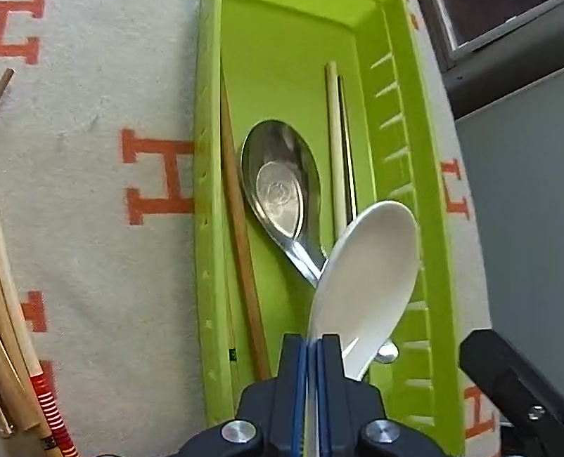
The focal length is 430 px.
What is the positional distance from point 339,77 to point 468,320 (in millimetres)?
174

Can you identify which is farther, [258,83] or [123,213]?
[258,83]

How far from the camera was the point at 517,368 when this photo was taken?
0.125m

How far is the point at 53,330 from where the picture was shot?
6.17 inches

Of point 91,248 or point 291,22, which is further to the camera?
point 291,22

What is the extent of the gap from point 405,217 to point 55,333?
144mm

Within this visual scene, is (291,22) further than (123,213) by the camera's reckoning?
Yes

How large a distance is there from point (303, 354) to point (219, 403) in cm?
5.6

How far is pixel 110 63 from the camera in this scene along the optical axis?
0.617 ft

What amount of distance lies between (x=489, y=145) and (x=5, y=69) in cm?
67.4

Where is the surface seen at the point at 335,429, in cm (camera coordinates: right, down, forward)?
(1.0, 4.0, 7.9)

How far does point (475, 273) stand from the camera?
10.67 inches

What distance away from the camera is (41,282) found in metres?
0.159

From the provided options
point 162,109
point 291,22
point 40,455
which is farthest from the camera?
point 291,22

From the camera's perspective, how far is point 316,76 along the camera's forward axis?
23.9 cm

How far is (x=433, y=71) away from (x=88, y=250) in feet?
0.874

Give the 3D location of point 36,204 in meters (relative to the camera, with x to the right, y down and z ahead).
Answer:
(-0.105, -0.010, 0.163)

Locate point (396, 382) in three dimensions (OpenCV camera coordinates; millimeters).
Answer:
(61, 84, 217)

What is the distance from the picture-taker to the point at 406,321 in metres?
0.215

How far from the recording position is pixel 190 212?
0.194 metres

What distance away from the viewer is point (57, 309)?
0.159 metres

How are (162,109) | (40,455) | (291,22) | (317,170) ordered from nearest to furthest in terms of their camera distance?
(40,455), (162,109), (317,170), (291,22)

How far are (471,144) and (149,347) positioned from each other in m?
0.657
